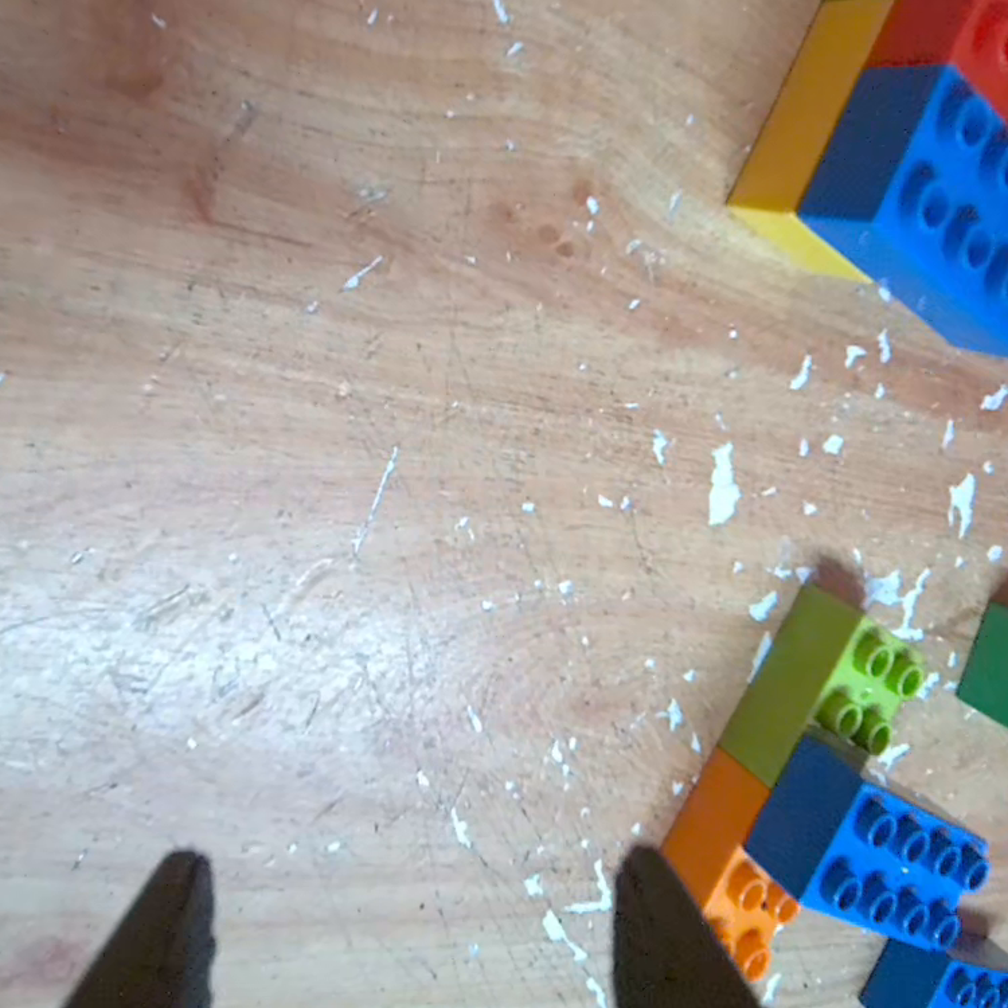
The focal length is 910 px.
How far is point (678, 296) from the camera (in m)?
0.204
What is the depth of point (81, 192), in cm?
14.6
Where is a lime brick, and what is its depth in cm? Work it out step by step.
Pixel: (842, 671)
Opposite edges: (771, 785), (872, 621)
Apparent size = √((872 - 771)² + (785 - 621)²) = 193 px
Real size ≈ 4.7 cm
Depth = focal length × real size / apparent size = 910 × 4.7 / 193 = 22.2 cm
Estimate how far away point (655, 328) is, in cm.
20.3
